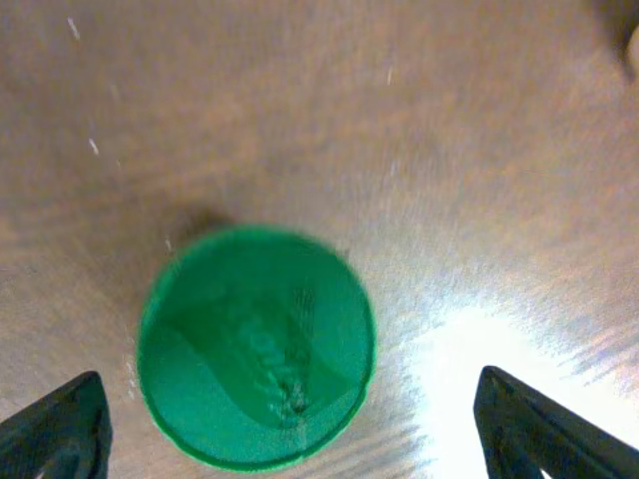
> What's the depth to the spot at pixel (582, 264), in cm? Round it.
I'd say 26 cm.
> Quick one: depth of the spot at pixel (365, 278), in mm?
I'd say 214 mm.
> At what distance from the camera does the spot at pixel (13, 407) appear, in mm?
Its depth is about 166 mm.
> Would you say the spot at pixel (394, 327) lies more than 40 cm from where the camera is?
no
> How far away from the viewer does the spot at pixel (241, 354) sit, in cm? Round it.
12 cm, roughly.
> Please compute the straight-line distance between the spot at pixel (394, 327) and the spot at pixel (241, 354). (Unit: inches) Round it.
~5 in
